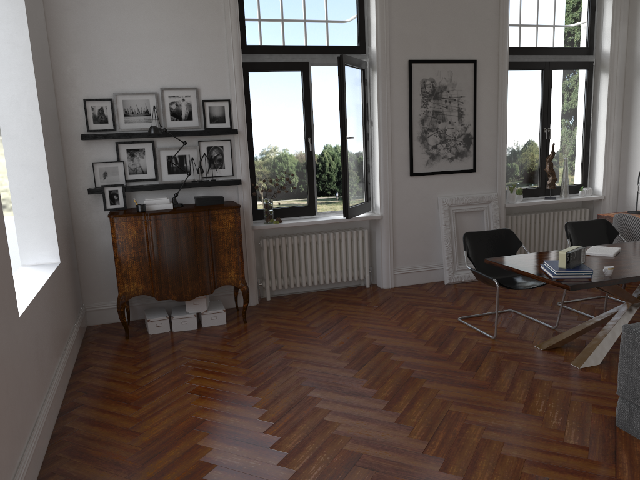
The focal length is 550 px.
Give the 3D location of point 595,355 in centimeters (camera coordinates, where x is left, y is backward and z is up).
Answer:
(-213, -429, -80)

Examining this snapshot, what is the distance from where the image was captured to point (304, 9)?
20.3ft

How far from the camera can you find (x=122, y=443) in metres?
3.43

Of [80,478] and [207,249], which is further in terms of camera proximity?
[207,249]

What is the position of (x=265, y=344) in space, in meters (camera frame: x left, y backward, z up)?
(0.49, -5.02, -0.84)

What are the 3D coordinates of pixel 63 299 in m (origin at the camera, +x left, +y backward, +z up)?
(2.14, -4.63, -0.40)

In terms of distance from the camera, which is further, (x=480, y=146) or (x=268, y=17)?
(x=480, y=146)

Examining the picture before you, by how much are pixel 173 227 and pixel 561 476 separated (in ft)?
12.4

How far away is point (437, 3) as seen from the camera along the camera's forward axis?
633cm

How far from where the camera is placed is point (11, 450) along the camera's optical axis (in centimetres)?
272

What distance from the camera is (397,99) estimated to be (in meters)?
6.39

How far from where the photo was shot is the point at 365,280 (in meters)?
7.06

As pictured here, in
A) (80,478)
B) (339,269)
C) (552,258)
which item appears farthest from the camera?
(339,269)

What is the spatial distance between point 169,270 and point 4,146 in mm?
1709

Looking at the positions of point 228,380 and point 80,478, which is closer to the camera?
point 80,478

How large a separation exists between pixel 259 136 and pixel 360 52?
1545 millimetres

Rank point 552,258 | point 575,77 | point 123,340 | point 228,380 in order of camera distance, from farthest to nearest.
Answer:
point 575,77, point 123,340, point 552,258, point 228,380

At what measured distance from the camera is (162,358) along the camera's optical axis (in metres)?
4.80

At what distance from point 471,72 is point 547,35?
1428 millimetres

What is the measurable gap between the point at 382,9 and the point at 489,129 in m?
1.94

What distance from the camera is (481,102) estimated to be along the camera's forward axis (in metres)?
6.72

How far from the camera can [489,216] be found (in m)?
6.95

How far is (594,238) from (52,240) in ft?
16.9
